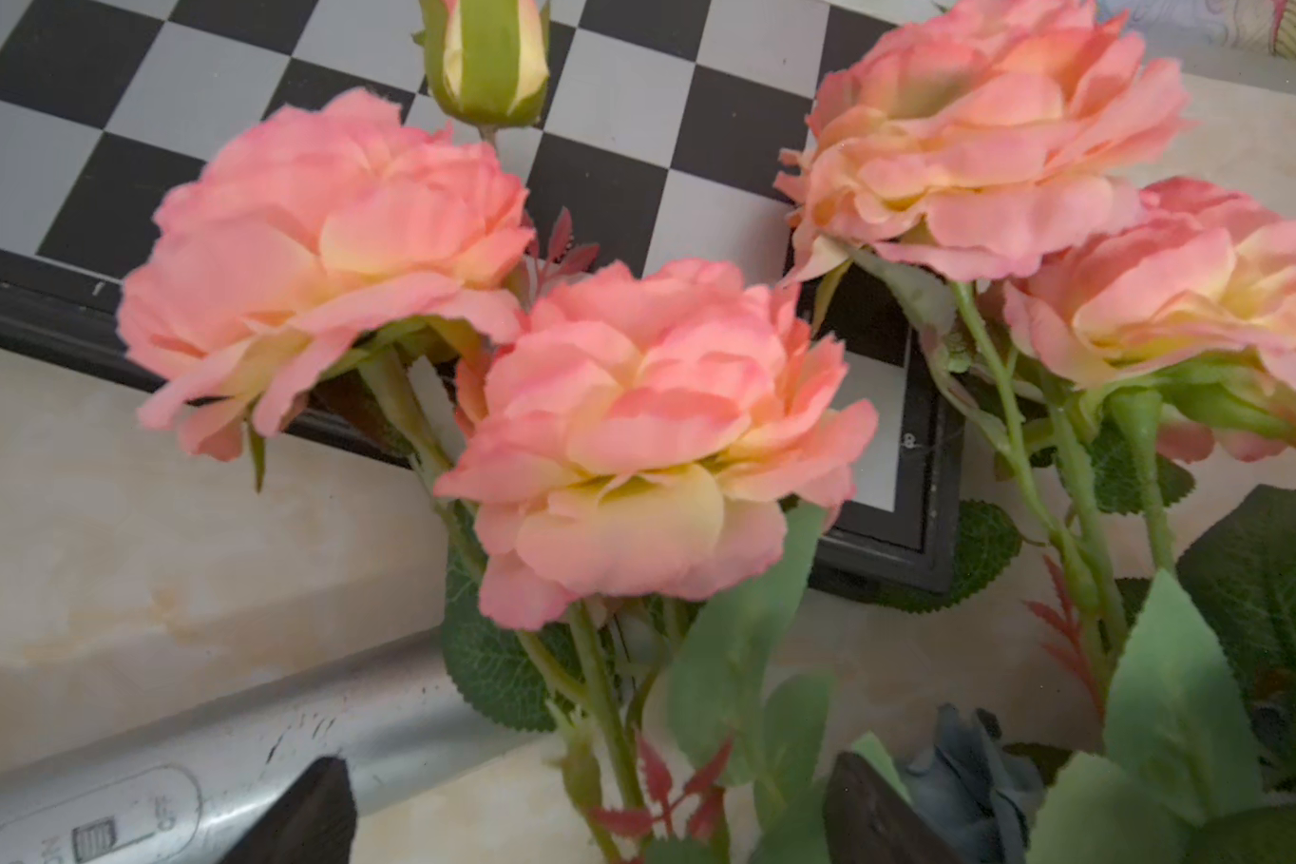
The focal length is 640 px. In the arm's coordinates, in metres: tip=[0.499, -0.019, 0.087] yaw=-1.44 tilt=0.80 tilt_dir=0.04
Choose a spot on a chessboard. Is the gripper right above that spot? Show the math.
Chessboard: pixel (180, 71)
Where the gripper would land: (567, 736)
Error right in the image ≈ -0.106 m
Error up in the image ≈ 0.156 m
Image right, in the arm's axes = (cos(yaw), sin(yaw)) = (cos(-1.44), sin(-1.44)) = (0.130, -0.991)
Image up, in the arm's axes = (-sin(yaw), cos(yaw)) = (0.991, 0.130)
Move = error right × image right + error up × image up = -0.106 × (0.130, -0.991) + 0.156 × (0.991, 0.130) = (0.141, 0.125) m
Target = tip + move = (0.499, -0.019) + (0.141, 0.125) = (0.640, 0.106) m
Length of the move = √(0.141² + 0.125²) = 0.188 m
Lined up (within 0.02 m)? 0.188 ≥ 0.02, so no
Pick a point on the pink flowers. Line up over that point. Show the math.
Pink flowers: pixel (646, 441)
Where the gripper would land: (567, 736)
Error right in the image ≈ 0.007 m
Error up in the image ≈ 0.045 m
Image right, in the arm's axes = (cos(yaw), sin(yaw)) = (cos(-1.44), sin(-1.44)) = (0.130, -0.991)
Image up, in the arm's axes = (-sin(yaw), cos(yaw)) = (0.991, 0.130)
Move = error right × image right + error up × image up = 0.007 × (0.130, -0.991) + 0.045 × (0.991, 0.130) = (0.046, -0.001) m
Target = tip + move = (0.499, -0.019) + (0.046, -0.001) = (0.545, -0.020) m
Length of the move = √(0.046² + (-0.001)²) = 0.046 m
Lined up before the move (within 0.02 m)? 0.046 ≥ 0.02, so no
